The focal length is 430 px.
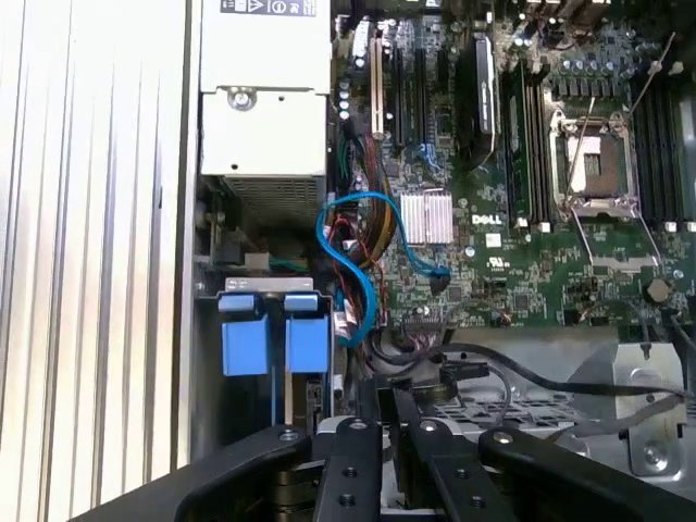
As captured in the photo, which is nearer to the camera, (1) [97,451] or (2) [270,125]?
(2) [270,125]

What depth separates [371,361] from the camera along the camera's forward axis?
35.7 centimetres

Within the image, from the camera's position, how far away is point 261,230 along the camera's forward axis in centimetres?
33.9

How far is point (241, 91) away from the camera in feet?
0.707

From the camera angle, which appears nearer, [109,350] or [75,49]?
[109,350]

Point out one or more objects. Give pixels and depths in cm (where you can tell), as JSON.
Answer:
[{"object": "grey power supply", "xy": [265, 119], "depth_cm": 21.5}, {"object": "blue wire", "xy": [362, 280]}, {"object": "motherboard", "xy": [544, 216], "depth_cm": 36.2}]

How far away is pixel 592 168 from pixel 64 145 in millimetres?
461

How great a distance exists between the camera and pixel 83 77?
375 mm

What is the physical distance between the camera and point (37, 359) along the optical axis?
34.2cm

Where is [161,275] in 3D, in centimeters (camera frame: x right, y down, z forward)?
(-15.6, 0.7, 36.2)

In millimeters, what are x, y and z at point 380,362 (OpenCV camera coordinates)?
(27, 79, 354)

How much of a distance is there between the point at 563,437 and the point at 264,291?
18.2 cm

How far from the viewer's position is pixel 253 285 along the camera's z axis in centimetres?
21.6

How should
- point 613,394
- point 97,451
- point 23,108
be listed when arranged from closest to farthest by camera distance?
point 613,394, point 97,451, point 23,108

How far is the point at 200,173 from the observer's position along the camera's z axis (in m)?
0.211

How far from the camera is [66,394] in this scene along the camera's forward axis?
0.341 meters

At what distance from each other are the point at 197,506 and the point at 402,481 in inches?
1.93

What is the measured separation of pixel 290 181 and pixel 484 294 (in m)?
0.214
